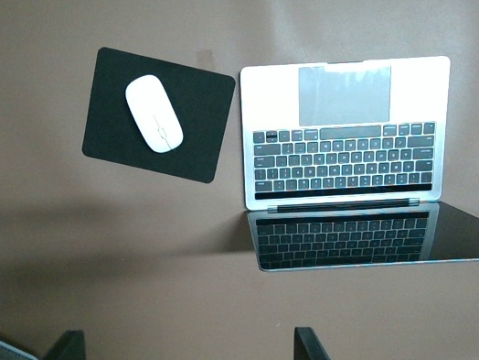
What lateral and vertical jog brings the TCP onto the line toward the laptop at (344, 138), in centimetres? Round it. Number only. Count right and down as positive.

20, -12

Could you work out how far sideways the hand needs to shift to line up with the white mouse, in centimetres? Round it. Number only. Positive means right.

-8

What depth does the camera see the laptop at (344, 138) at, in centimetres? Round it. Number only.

52

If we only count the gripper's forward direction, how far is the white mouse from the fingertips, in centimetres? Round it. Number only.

36

